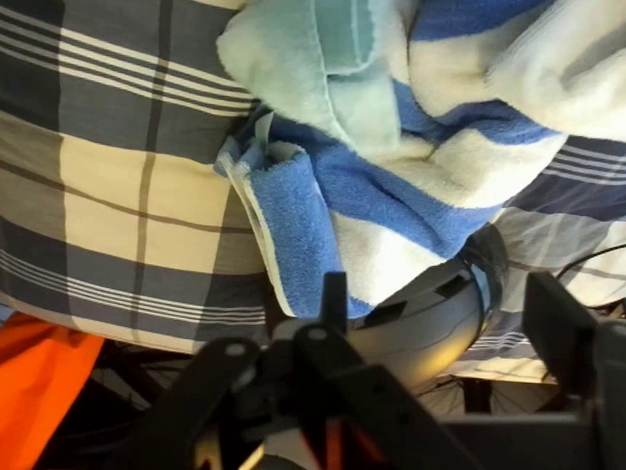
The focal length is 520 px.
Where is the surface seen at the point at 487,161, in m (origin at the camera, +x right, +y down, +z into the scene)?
(0.144, -0.061, 0.420)

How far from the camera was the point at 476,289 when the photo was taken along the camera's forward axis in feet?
1.894

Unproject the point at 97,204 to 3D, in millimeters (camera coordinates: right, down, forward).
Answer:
(-234, -33, 581)

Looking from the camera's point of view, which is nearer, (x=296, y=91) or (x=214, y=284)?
(x=296, y=91)

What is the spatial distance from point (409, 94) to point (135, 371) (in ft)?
3.311

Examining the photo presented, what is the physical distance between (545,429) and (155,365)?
1.225 m

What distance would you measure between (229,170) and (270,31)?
0.122m

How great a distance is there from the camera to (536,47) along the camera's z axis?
324 mm

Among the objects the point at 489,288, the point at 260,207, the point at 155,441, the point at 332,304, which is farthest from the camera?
the point at 489,288

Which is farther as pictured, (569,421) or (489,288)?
(489,288)

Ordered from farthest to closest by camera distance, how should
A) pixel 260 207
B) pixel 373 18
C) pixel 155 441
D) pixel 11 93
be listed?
pixel 11 93
pixel 260 207
pixel 373 18
pixel 155 441

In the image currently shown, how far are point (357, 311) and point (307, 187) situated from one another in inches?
6.12

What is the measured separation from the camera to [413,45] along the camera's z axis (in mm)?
391

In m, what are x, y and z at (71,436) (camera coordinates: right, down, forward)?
(-0.497, 0.416, 1.109)

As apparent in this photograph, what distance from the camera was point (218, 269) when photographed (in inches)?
25.78

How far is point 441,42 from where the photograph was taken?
14.82 inches

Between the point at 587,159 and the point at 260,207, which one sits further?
the point at 587,159

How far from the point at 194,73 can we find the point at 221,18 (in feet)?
0.199

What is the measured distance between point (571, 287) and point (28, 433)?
971mm

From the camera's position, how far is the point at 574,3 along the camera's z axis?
0.321 m

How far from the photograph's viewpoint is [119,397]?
1.178 meters

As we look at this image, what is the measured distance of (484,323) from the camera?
0.617 metres

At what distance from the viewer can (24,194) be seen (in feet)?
1.916
